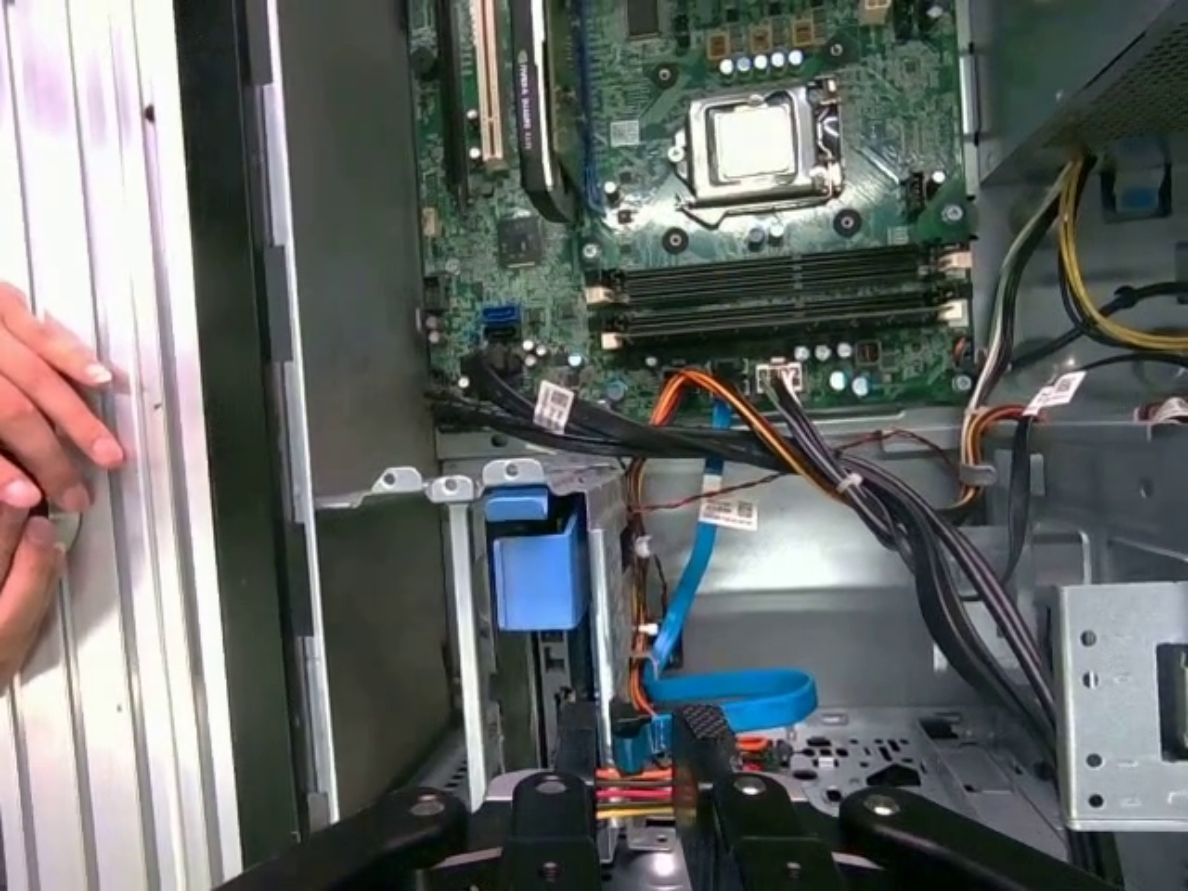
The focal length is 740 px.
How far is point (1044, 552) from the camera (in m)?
0.258
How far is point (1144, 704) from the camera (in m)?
0.176
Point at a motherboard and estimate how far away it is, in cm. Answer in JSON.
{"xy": [671, 184], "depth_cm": 33.4}
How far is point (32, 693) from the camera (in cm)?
42.3
